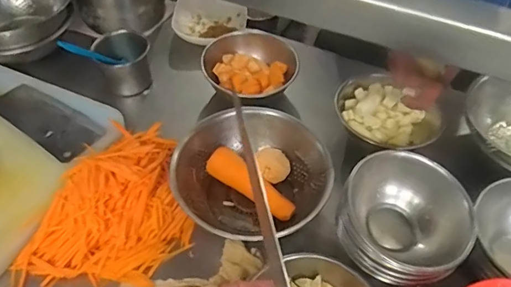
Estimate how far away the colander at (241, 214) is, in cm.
65.7
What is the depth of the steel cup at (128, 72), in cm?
80.5
